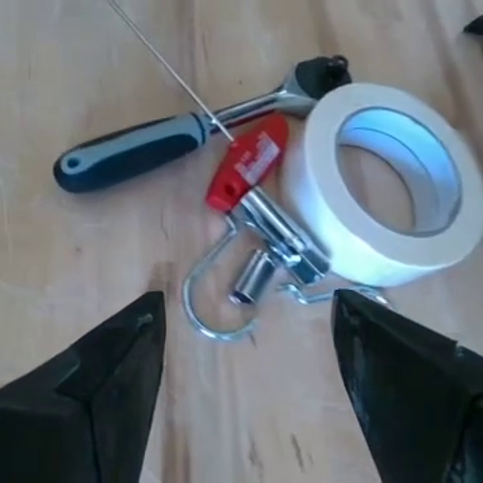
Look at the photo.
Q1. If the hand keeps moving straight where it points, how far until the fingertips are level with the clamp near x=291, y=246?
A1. 11 cm

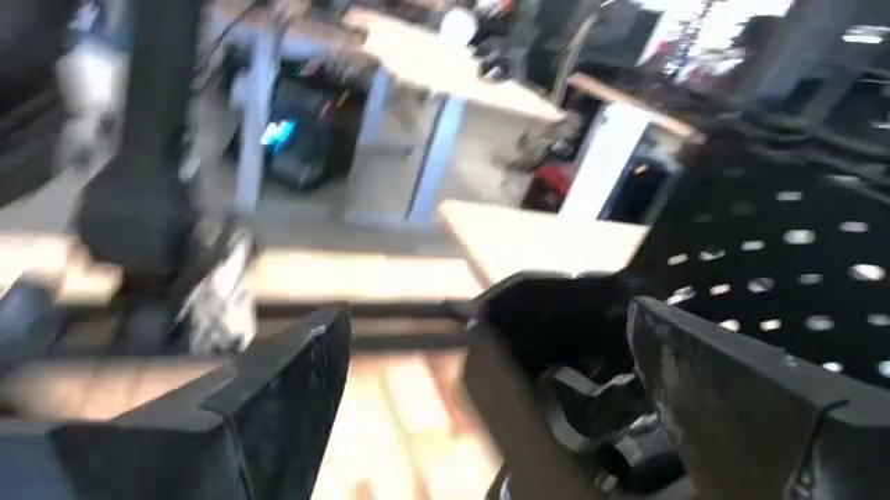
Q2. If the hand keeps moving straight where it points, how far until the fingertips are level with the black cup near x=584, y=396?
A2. 6 cm

